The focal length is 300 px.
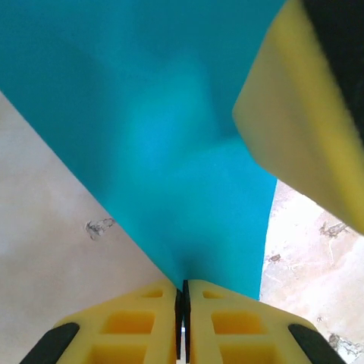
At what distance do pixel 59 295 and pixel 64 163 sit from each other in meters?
0.044

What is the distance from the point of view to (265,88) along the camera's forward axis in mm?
50

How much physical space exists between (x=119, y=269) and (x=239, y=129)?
0.059 metres

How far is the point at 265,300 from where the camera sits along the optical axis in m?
0.102

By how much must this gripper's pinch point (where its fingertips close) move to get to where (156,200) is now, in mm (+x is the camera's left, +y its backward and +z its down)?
(9, -2, -29)

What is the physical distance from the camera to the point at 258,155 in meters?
0.071

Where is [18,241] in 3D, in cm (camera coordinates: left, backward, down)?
(5.2, -9.5, 1.9)

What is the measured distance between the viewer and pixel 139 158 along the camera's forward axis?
0.306 feet

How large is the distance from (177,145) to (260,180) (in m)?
0.029

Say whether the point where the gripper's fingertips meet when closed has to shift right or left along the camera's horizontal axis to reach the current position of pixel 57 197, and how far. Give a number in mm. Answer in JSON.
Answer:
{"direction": "left", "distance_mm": 40}

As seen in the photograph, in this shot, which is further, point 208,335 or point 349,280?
point 349,280

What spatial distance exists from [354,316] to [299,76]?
0.102 metres

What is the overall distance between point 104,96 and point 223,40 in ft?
0.132

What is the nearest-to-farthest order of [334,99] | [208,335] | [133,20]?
[334,99] → [208,335] → [133,20]

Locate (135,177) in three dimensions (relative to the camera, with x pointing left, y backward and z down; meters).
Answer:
(0.015, -0.094, -0.002)

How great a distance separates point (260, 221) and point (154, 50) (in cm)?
6.3

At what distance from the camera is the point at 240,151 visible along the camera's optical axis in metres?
0.094

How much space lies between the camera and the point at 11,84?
0.294 feet

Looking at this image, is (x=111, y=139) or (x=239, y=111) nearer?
(x=239, y=111)

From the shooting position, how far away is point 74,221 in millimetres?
95

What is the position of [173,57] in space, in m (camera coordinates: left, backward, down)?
(0.003, -0.091, -0.038)

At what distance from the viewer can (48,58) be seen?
0.089 meters

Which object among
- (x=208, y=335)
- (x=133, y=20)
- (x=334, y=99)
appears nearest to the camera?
(x=334, y=99)

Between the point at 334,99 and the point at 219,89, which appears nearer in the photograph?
the point at 334,99

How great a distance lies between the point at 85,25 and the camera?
0.290 ft

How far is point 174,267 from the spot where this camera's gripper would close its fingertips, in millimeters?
9
